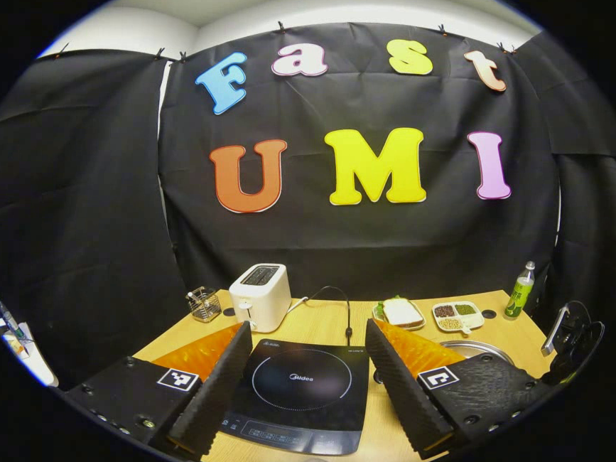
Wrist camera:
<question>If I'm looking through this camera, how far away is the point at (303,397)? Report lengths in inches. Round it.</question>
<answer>Roughly 12 in from the viewpoint.</answer>
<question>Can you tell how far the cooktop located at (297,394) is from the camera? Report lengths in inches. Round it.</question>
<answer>Approximately 12 in.</answer>
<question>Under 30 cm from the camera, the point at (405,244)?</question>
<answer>No.</answer>
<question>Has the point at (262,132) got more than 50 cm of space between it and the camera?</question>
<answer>Yes.</answer>
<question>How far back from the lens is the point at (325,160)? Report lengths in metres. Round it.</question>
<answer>Depth: 0.75 m.</answer>
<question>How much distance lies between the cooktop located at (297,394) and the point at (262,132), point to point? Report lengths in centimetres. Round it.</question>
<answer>Around 89 cm.</answer>
